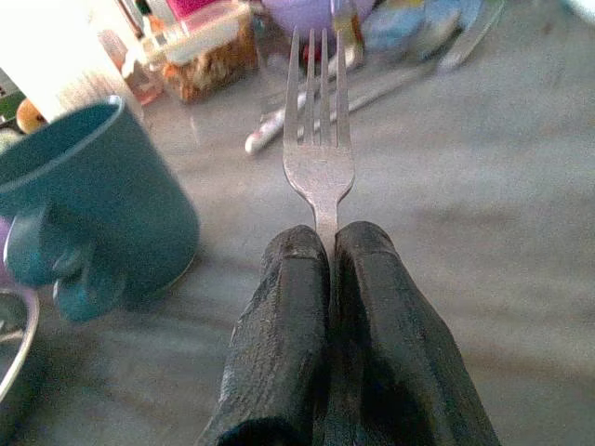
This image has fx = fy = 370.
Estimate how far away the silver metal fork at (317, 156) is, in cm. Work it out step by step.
Real size ≈ 2.2 cm
Edges: (284, 159), (350, 154)
Size in pixels = √((350 − 284)² + (159 − 154)²) = 66 px
Depth = focal length × real size ÷ size in pixels = 370 × 2.2 ÷ 66 = 12.3 cm
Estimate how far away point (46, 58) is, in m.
0.335
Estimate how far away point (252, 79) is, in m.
0.428
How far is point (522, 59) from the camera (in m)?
0.260
